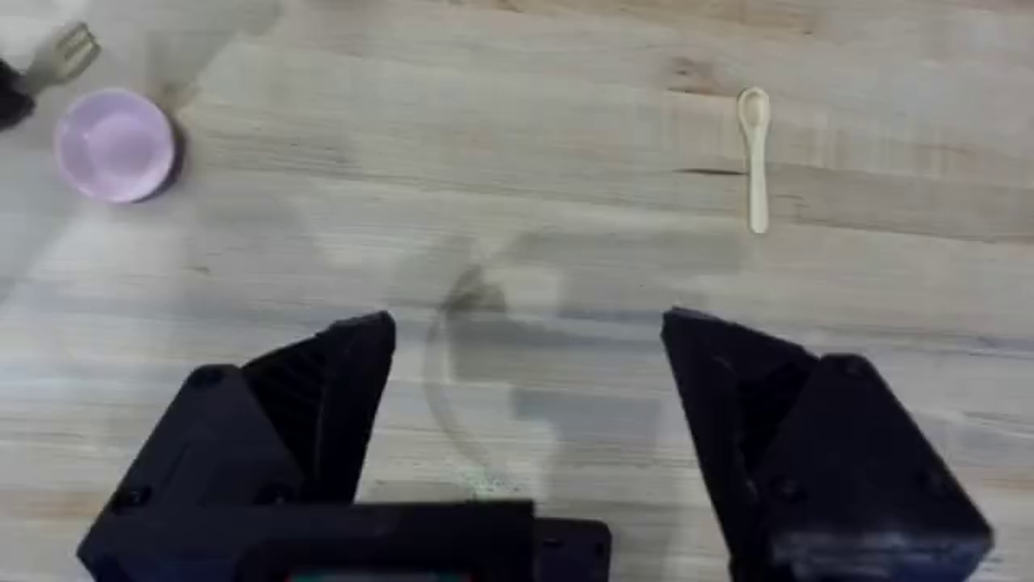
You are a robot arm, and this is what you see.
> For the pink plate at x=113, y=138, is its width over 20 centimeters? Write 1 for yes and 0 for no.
0
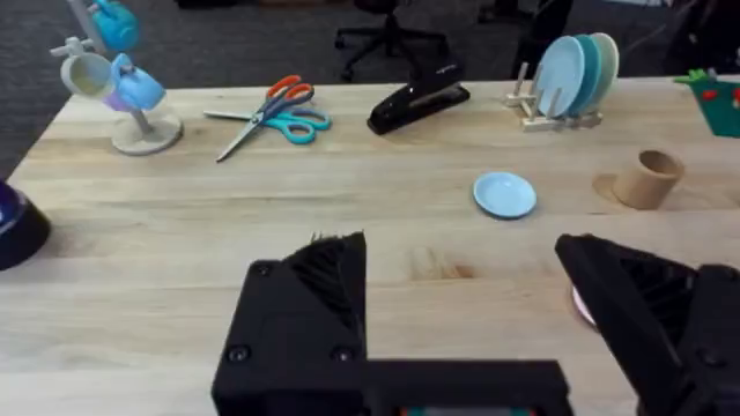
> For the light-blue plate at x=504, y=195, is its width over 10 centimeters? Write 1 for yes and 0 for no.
0
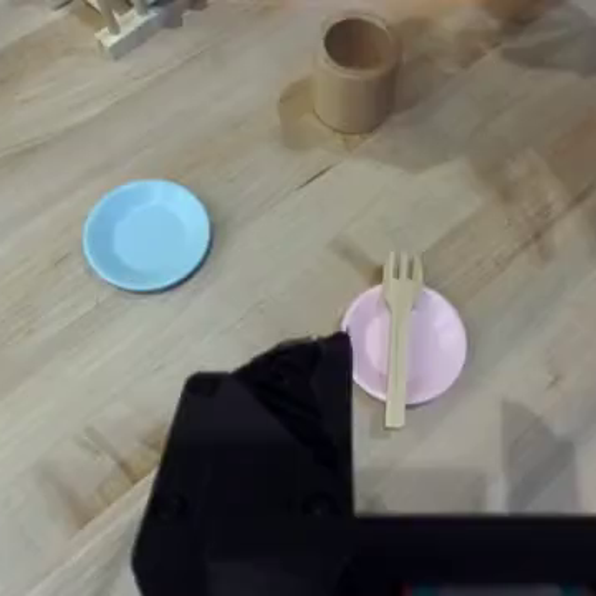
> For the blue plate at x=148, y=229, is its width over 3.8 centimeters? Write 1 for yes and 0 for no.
1
